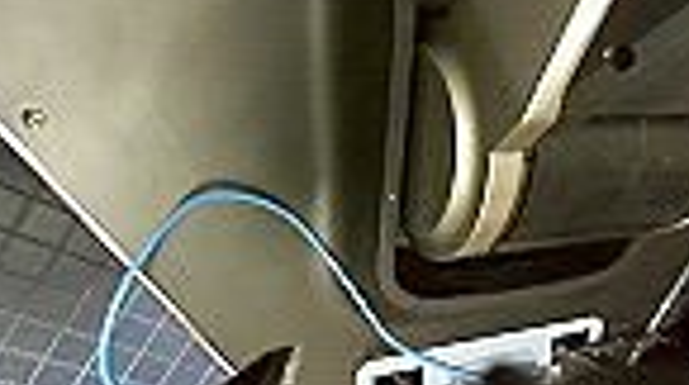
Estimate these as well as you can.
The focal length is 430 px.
[request] What distance separates the spot at column 111, row 102 from the camera, in centimeters? A rough figure will do.
[reply] approximately 22 centimetres
[request] Calculate the distance from the spot at column 363, row 301 to the spot at column 111, row 102. Answer in centimeters. A rough figure will do.
[reply] approximately 19 centimetres
[request] Could you work out the distance between the spot at column 235, row 7 and the spot at column 230, row 168, in centimeters? A rough figure will do.
[reply] approximately 9 centimetres
[request] The spot at column 154, row 144 to the spot at column 273, row 35, how far, in centimeters? A rough figure will do.
[reply] approximately 9 centimetres
[request] Who's closer to the camera, the spot at column 363, row 301 or the spot at column 235, row 7?
[reply] the spot at column 235, row 7
[request] Is the spot at column 582, row 335 or the spot at column 230, row 168 the nearer one?
[reply] the spot at column 230, row 168
[request] Camera-to-spot at column 273, row 35 range, in centimeters? A rough figure will do.
[reply] approximately 24 centimetres
